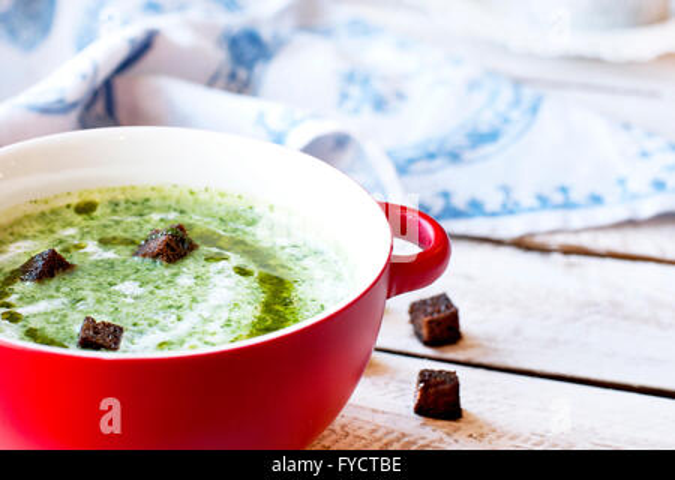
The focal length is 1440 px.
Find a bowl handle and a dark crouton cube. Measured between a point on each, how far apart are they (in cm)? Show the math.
Bowl handle: at (416, 261), depth ≈ 41.5 cm
Dark crouton cube: at (167, 245), depth ≈ 43.4 cm
Gap in the image plane ≈ 7.4 cm
Depth gap = 43.4 - 41.5 = 1.9 cm
Total distance = sqrt(gap in the image plane^2 + depth gap^2) = sqrt(7.4^2 + 1.9^2) = 7.6 cm
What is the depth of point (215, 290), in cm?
42.7
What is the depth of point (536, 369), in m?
0.481
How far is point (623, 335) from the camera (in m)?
0.505
